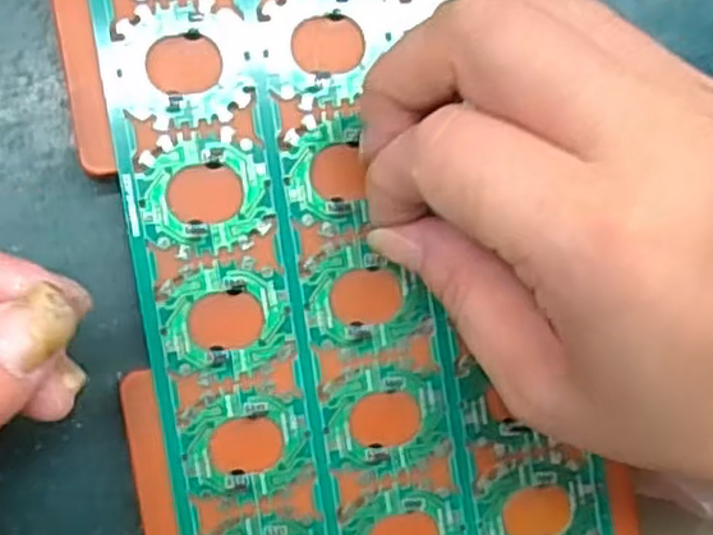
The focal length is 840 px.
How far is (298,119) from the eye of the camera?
23.0cm

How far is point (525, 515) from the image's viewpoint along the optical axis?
244 mm

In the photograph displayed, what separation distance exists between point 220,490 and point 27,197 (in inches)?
3.81

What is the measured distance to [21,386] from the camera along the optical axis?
15.7cm

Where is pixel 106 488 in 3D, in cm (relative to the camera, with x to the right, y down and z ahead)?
(-7.1, 6.3, 22.8)

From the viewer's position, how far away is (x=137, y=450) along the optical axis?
216 mm

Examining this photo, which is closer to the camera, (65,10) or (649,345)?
(649,345)

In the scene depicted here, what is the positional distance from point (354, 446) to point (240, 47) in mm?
112

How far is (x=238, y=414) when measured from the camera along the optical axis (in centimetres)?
22.3

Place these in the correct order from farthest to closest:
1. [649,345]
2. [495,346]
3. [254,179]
[254,179] → [495,346] → [649,345]

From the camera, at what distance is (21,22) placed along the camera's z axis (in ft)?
0.743

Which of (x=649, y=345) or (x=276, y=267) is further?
(x=276, y=267)

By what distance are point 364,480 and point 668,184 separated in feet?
0.368

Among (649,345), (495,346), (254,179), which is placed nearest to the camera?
(649,345)

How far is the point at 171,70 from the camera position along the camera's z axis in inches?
8.72

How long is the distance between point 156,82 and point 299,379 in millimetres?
88

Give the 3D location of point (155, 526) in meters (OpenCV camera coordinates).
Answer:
(-0.054, 0.069, 0.217)

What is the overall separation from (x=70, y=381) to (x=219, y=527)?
70 millimetres

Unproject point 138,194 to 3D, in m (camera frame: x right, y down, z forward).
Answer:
(-0.058, -0.019, 0.217)

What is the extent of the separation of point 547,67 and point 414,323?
0.085m

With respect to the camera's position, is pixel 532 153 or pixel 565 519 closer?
pixel 532 153

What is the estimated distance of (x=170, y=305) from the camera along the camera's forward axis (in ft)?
0.718

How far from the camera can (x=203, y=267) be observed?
0.727ft
